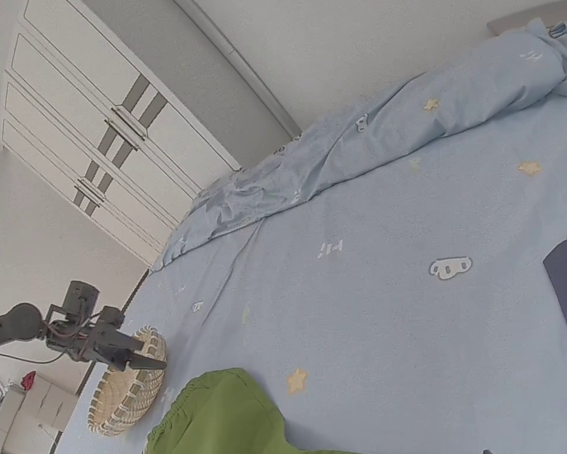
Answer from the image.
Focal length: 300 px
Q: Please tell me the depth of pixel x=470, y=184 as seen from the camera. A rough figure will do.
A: 16 inches
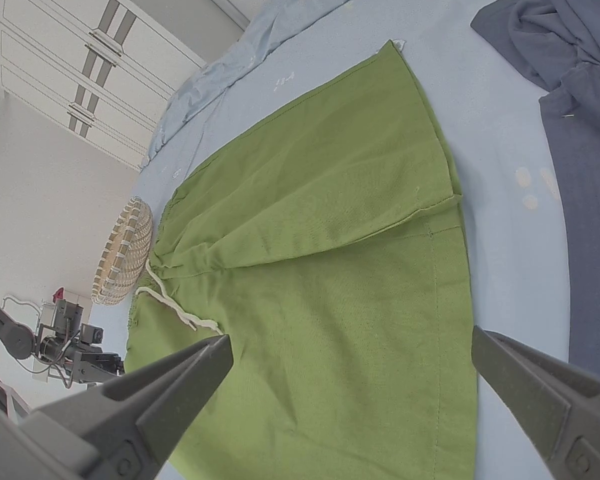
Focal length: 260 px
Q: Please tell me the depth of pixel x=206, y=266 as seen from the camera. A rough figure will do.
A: 12 inches
